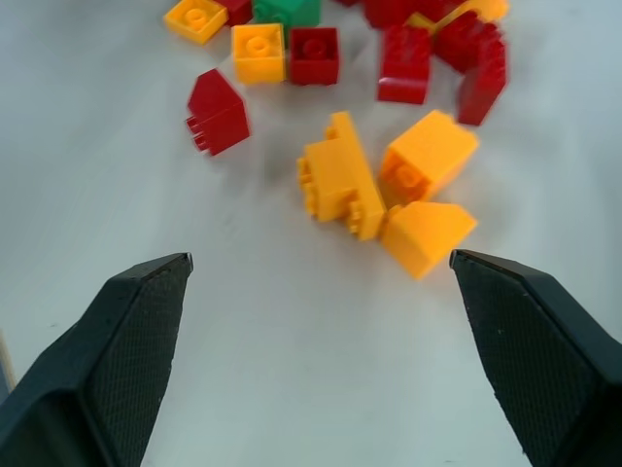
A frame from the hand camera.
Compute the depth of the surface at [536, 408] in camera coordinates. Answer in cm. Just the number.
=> 6.8
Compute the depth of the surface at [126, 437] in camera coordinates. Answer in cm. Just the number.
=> 6.6
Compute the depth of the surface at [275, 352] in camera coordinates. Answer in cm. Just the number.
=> 17.8
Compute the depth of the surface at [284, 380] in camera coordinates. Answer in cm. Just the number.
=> 17.3
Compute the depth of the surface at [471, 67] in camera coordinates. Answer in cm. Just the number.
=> 22.6
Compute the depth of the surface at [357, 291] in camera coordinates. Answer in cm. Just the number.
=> 19.0
